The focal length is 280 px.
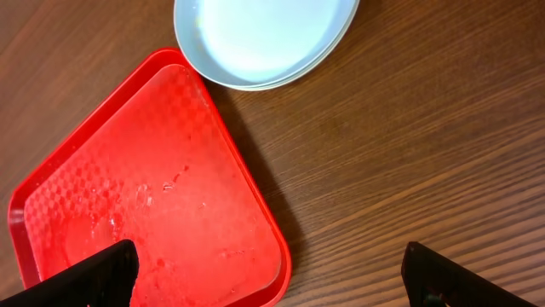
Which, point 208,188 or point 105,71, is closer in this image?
point 208,188

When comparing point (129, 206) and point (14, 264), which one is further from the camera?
point (14, 264)

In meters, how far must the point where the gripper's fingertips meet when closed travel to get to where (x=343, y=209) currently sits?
0.160

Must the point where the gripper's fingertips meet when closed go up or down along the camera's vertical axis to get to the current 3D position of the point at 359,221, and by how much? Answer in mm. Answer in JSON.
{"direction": "down", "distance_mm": 24}

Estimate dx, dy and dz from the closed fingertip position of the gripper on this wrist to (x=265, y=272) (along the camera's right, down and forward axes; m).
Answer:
(-0.004, 0.081, 0.170)

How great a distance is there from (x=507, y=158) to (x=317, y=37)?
0.581 ft

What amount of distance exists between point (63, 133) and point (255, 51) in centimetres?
31.9

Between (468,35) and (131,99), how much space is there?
1.158 feet

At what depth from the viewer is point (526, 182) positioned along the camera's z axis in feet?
0.633

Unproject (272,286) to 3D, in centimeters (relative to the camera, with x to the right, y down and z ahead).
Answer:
(0.2, 12.7, 26.0)

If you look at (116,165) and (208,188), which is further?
(116,165)

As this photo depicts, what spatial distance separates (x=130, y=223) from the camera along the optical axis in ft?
1.103

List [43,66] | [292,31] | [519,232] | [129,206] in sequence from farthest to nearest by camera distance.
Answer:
[43,66] → [129,206] → [292,31] → [519,232]

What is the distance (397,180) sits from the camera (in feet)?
0.738

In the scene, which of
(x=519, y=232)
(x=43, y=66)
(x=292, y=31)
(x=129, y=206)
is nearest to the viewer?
(x=519, y=232)

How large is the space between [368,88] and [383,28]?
0.052m

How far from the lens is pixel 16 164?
1.441 feet

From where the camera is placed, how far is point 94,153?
367 mm

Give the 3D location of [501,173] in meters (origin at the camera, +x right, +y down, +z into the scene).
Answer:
(0.168, 0.015, 0.199)

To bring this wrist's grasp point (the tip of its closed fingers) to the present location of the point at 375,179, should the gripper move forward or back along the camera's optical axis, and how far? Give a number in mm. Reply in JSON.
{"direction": "forward", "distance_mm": 137}

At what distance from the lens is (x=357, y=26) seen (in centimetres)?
24.3

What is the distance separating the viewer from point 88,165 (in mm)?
371

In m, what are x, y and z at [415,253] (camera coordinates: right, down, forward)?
(0.046, 0.032, 0.087)

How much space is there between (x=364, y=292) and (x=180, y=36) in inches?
11.57

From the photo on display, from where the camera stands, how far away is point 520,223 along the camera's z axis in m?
0.193

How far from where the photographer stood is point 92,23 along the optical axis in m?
0.382

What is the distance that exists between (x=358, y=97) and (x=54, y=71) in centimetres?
44.2
